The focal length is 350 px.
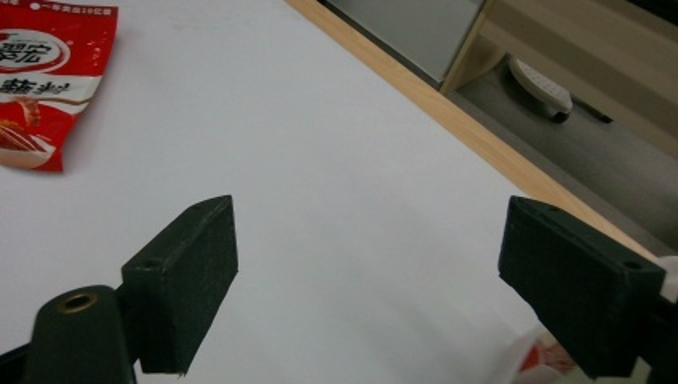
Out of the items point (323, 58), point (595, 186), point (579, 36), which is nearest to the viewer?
point (323, 58)

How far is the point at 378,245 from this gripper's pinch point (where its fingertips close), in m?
0.200

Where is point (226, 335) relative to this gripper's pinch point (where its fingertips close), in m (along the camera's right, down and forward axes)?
(-0.085, 0.091, 0.123)

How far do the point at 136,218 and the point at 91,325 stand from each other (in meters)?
0.246

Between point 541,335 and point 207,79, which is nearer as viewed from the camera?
point 541,335

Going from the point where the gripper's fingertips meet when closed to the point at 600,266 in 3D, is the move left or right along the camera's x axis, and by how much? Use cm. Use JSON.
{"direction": "right", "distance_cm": 4.2}

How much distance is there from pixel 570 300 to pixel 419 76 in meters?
1.628

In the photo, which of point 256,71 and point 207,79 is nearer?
point 207,79

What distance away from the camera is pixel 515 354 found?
26.3cm

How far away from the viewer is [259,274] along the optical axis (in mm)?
267

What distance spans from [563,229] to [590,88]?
140.4cm

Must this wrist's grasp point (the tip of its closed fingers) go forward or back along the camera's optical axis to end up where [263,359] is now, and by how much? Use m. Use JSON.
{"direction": "forward", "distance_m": 0.119}

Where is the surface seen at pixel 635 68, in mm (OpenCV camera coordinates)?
(915, -380, 1062)

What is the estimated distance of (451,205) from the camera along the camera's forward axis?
0.355m

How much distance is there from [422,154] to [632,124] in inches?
45.76

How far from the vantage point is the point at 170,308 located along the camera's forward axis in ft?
0.217

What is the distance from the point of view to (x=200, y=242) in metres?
0.078

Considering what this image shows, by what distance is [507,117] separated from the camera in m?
1.599

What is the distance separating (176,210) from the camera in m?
0.284

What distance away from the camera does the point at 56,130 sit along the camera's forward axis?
0.930 feet

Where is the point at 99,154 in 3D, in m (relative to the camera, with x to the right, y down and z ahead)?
(-0.207, -0.032, 0.299)

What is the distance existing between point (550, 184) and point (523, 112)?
1407 millimetres

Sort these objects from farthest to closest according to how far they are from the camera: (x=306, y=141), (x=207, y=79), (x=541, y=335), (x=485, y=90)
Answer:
(x=485, y=90), (x=207, y=79), (x=306, y=141), (x=541, y=335)

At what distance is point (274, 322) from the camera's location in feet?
0.814

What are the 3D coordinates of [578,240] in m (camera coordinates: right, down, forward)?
(0.051, 0.010, 0.073)

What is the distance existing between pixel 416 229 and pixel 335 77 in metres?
0.231

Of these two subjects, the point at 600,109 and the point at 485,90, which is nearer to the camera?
the point at 600,109
